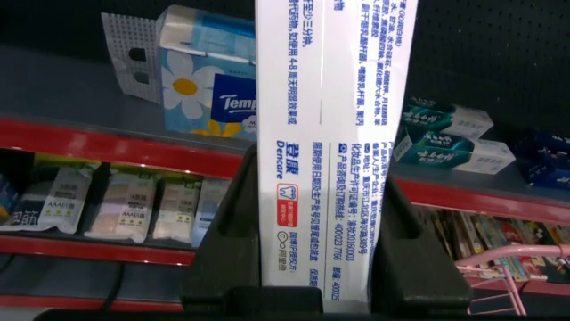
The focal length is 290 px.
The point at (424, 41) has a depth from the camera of 62.8 cm.
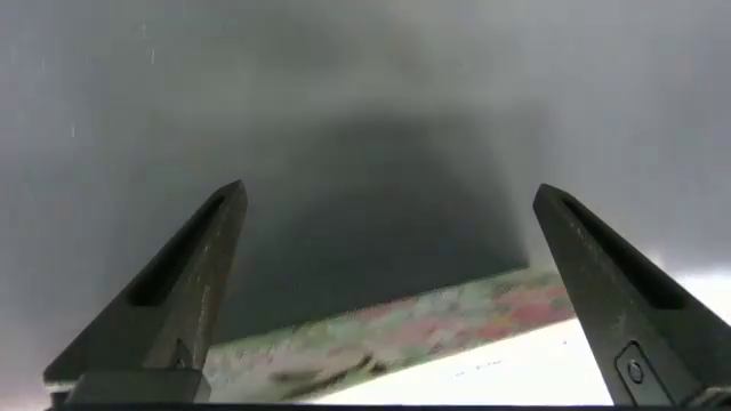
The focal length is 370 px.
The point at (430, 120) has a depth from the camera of 17.6 cm.
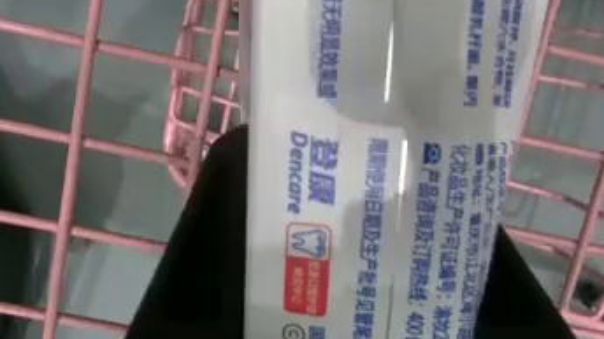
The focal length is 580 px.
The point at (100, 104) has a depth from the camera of 73.3 cm.
